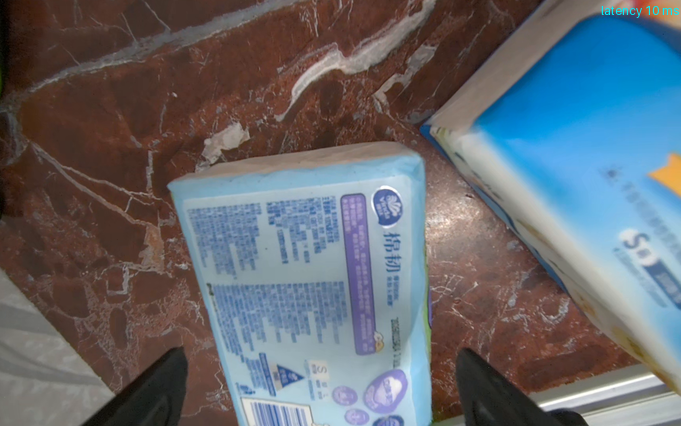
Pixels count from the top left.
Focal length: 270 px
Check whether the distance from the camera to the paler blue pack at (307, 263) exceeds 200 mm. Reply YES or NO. NO
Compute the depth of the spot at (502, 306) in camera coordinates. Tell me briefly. Estimated at 169 mm.
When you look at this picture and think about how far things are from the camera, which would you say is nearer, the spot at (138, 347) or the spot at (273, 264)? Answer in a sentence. The spot at (273, 264) is nearer.
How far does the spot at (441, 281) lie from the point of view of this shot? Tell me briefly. About 167 mm from the camera.
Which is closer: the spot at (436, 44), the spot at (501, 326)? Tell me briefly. The spot at (436, 44).
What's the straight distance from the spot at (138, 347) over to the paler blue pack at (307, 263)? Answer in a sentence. They're about 203 mm apart.
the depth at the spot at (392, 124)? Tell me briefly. Maybe 142 mm.
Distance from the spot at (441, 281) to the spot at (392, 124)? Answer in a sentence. That's roughly 93 mm.
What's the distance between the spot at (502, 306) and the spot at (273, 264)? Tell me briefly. Roughly 145 mm in a straight line.
